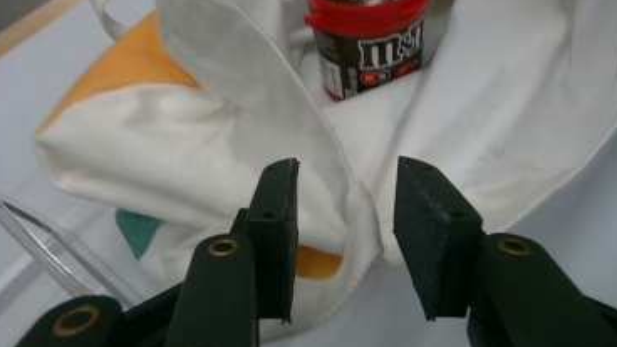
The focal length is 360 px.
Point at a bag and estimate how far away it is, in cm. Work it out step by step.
Pixel: (200, 104)
Edge pixels: (37, 152), (597, 152)
Apparent span = 597 - 37 = 560 px
Real span ≈ 25.8 cm
Depth = focal length · real span / apparent span = 360 · 25.8 / 560 = 16.6 cm
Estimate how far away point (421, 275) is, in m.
0.086
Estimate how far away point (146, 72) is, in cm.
17.1
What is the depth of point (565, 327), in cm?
5.1
